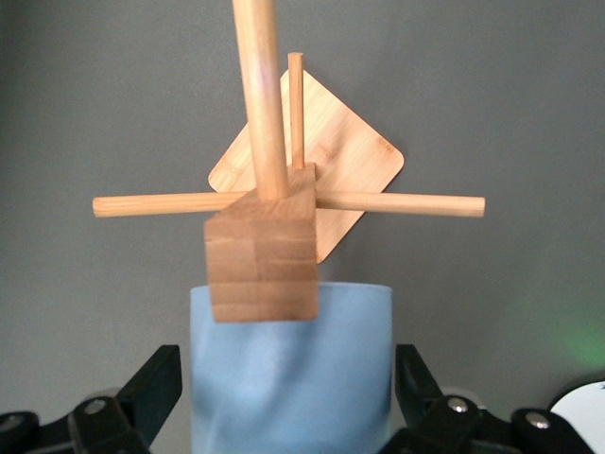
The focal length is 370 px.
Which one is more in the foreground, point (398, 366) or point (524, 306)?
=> point (398, 366)
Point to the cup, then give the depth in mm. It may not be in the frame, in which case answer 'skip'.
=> (291, 364), 107 mm
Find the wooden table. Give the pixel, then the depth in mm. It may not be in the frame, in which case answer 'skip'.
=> skip
